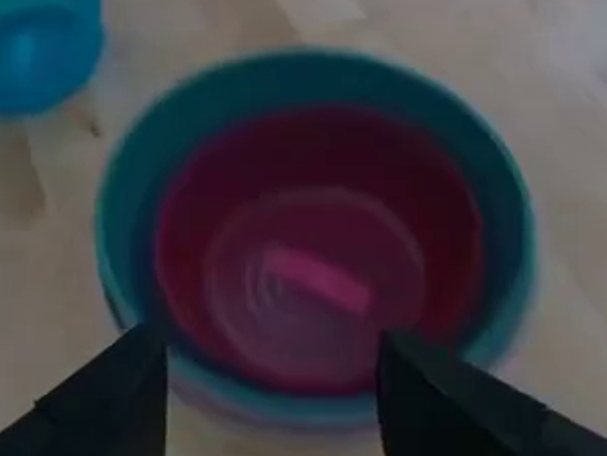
Depth check: is point (599, 193) in front of the red-pink bowl located at (313, 270) from the camera's point of view? Answer yes or no. -> no
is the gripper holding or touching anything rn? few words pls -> not clear, maybe touching the bowl rim
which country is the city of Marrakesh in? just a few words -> Morocco
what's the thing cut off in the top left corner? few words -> a blue rounded object, maybe a cup or bowl
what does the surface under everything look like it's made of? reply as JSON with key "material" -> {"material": "wood"}
